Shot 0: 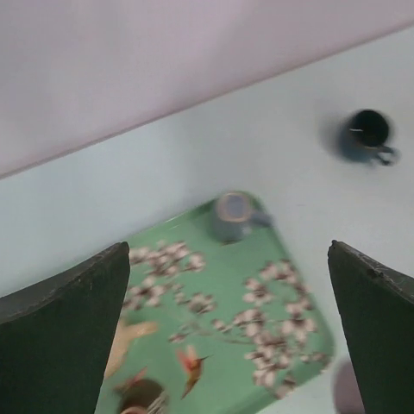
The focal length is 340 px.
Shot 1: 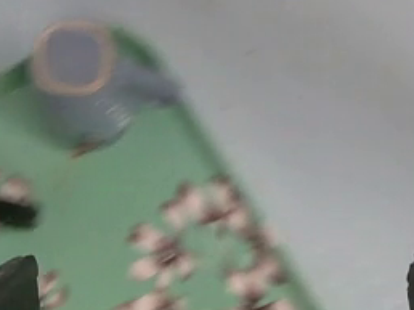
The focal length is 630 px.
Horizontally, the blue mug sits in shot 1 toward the left.
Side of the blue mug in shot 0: right.
